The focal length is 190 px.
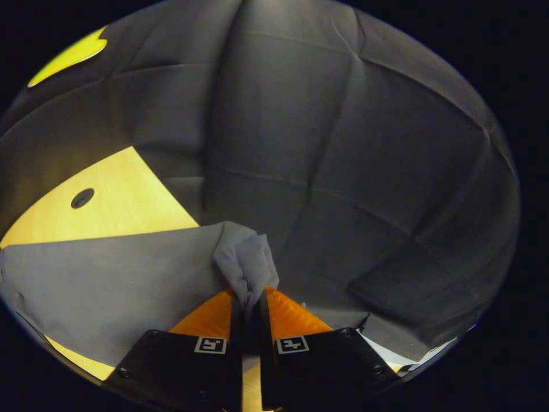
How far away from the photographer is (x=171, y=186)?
0.455 metres

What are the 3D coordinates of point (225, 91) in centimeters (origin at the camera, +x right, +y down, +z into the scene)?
(-10.8, -33.0, 36.7)

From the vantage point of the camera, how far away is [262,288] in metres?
0.137

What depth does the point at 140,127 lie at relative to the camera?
32.2 centimetres

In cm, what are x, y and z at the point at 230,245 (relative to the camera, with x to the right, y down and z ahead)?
(-4.1, 4.3, 16.8)

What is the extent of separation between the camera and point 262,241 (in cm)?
17.6

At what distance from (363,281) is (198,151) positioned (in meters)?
0.719

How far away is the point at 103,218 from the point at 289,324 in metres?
0.264

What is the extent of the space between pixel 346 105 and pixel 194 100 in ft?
1.255

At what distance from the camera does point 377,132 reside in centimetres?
32.4

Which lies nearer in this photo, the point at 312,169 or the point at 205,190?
the point at 312,169

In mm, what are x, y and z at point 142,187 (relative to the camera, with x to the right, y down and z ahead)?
(-205, -36, 233)

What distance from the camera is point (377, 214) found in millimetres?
404

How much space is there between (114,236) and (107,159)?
0.881ft

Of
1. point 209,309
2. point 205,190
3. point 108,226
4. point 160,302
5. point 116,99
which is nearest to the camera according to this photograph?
point 209,309

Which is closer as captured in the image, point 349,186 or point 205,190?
point 349,186

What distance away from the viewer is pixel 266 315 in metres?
0.097

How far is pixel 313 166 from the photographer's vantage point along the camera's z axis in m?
0.424

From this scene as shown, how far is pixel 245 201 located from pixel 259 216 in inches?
2.49

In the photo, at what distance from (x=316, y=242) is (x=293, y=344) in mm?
474

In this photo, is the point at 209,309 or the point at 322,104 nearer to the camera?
the point at 209,309

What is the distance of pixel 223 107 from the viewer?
39.4 cm

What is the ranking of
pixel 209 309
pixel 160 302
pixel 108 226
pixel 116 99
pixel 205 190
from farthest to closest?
pixel 205 190 → pixel 116 99 → pixel 108 226 → pixel 160 302 → pixel 209 309
